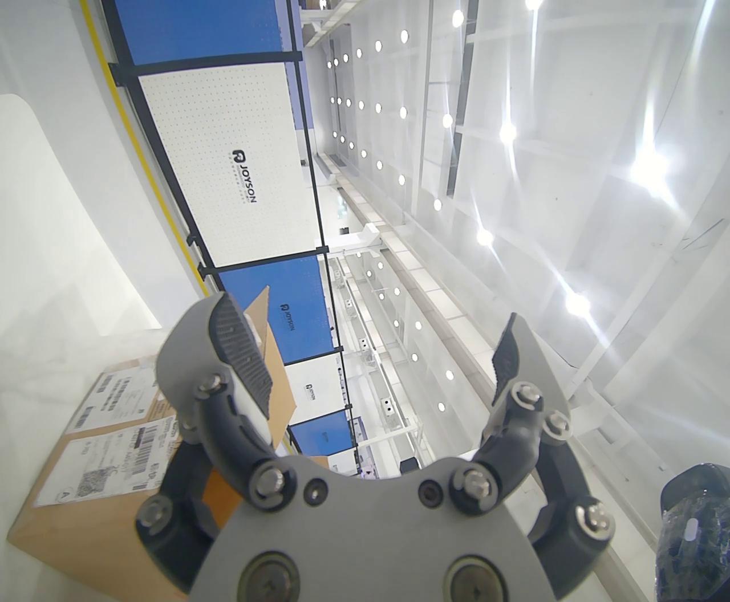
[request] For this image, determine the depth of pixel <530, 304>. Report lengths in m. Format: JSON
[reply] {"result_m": 5.22}
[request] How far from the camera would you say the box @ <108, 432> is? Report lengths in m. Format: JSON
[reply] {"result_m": 0.27}
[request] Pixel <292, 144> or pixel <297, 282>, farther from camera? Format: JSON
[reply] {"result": "pixel <297, 282>"}
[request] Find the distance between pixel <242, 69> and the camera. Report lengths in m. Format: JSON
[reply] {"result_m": 1.72}
